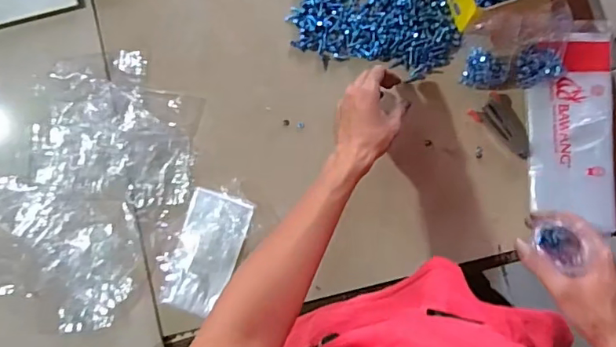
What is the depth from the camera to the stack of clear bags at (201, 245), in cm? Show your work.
Opposite edges: (230, 195), (177, 310)
Real size parallel to the image plane ≈ 16.5 cm
Size in pixels = √((230 - 177)² + (310 - 195)²) = 127 px
Focal length ≈ 520 px
Depth = focal length × real size / size in pixels = 520 × 16.5 / 127 = 67.6 cm
